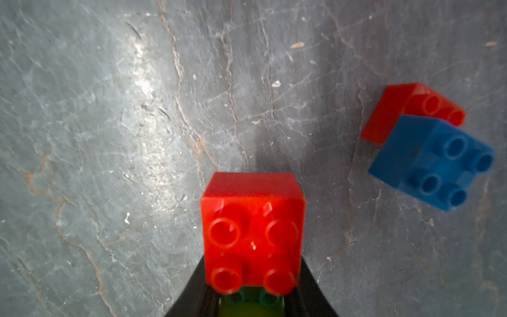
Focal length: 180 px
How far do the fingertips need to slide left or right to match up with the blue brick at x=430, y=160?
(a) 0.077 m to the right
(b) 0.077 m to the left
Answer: a
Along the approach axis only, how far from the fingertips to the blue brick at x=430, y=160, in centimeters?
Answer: 0.5 cm.
